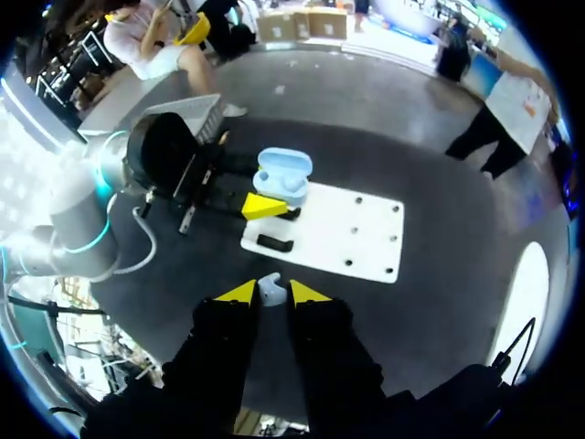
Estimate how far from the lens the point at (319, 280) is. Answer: 31.5 centimeters
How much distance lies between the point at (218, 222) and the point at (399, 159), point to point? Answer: 42.2 centimeters
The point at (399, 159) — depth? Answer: 37.1 centimeters
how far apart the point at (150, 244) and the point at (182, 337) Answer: 22.4 centimeters
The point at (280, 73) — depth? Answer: 171.1 centimeters
